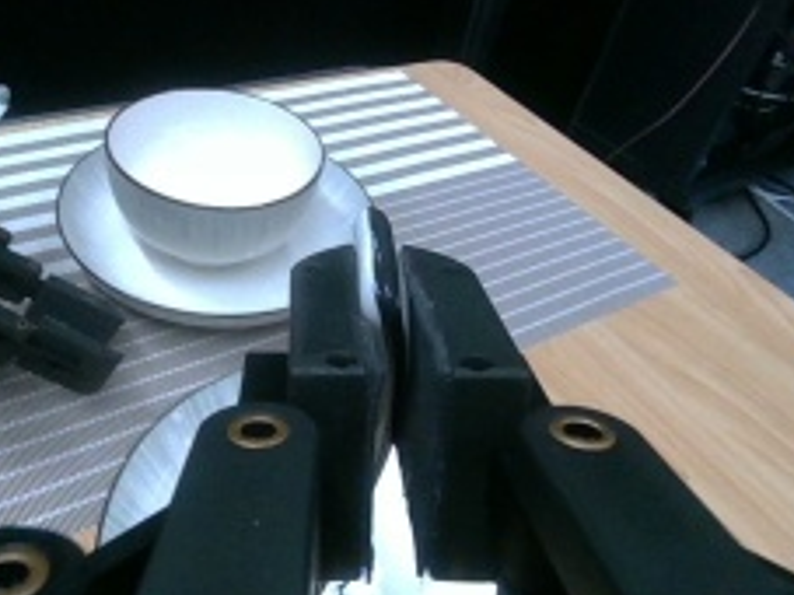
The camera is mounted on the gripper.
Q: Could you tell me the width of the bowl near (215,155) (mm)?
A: Something like 107 millimetres.
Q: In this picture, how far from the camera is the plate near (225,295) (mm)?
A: Roughly 407 millimetres from the viewpoint.
